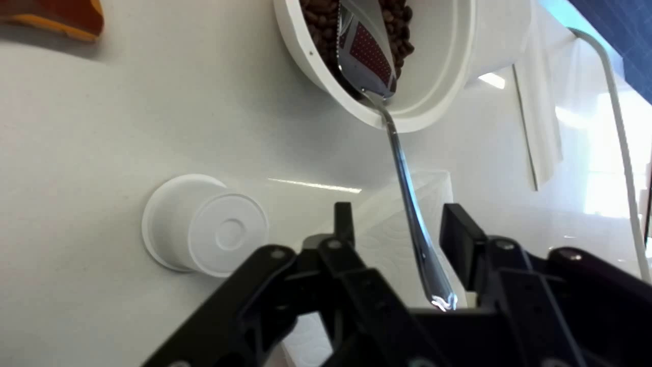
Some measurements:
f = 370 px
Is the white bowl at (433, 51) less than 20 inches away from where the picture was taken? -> Yes.
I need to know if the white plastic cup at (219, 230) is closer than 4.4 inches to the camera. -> No.
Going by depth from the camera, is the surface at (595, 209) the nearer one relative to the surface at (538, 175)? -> No.
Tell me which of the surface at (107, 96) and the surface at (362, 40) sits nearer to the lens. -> The surface at (107, 96).
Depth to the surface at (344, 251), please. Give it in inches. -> Roughly 4.8 inches.
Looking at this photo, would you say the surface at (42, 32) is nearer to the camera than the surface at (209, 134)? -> Yes.
